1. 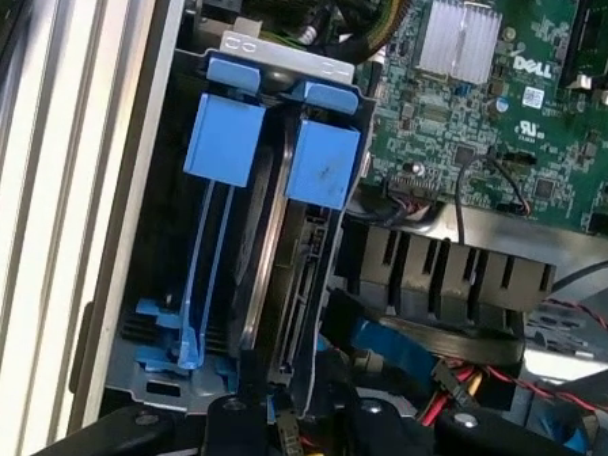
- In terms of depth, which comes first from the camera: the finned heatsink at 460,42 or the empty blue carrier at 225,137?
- I'd say the empty blue carrier.
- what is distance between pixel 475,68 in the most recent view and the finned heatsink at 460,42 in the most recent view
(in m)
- Around 0.02 m, point to point.
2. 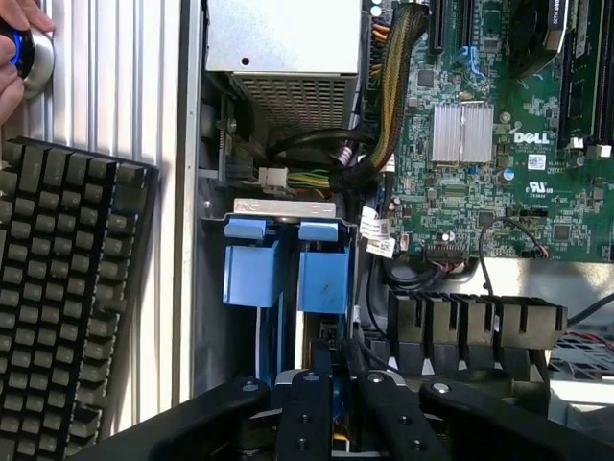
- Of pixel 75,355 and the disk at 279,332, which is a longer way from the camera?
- Pixel 75,355 is further.
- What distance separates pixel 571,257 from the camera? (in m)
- It's roughly 0.29 m from the lens.
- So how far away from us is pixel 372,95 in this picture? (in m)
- It's 0.28 m away.
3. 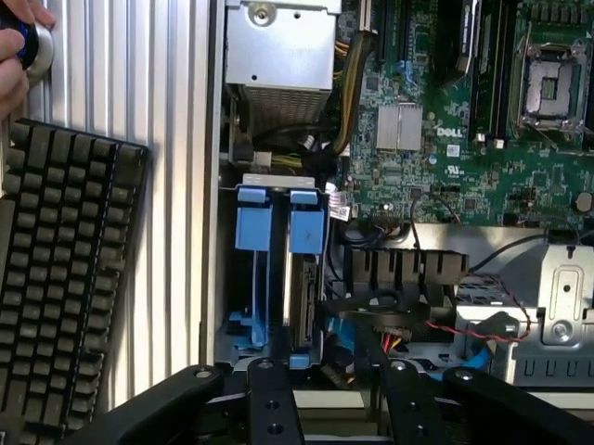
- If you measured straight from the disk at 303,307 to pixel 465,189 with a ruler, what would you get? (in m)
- Roughly 0.23 m.
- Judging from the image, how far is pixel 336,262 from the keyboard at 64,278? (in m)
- 0.26 m
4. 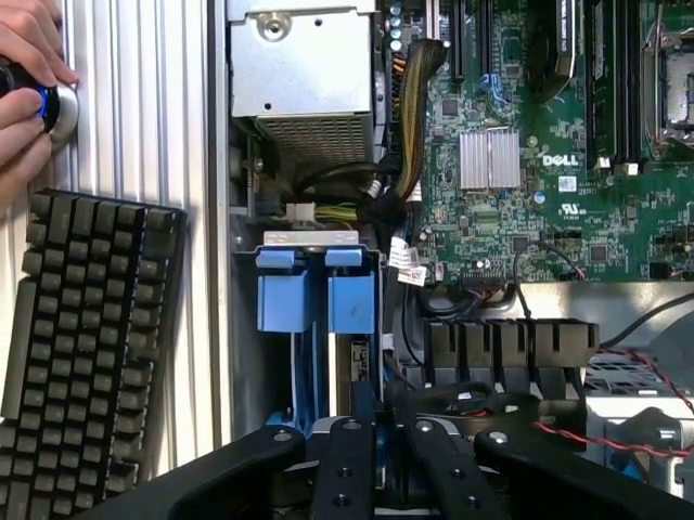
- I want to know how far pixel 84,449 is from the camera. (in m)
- Pixel 84,449 sits about 0.34 m away.
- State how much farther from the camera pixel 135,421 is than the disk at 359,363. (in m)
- 0.13 m behind.
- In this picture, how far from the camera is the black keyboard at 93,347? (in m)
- Around 0.34 m.
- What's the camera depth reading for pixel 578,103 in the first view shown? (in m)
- It's about 0.34 m away.
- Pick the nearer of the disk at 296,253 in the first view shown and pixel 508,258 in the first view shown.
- The closer one is the disk at 296,253 in the first view shown.
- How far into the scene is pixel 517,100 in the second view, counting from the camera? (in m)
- 0.29 m or so.
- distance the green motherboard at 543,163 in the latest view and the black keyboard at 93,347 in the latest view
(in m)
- Close to 0.38 m.
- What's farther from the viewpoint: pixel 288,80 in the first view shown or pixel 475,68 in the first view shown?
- That would be pixel 475,68 in the first view shown.
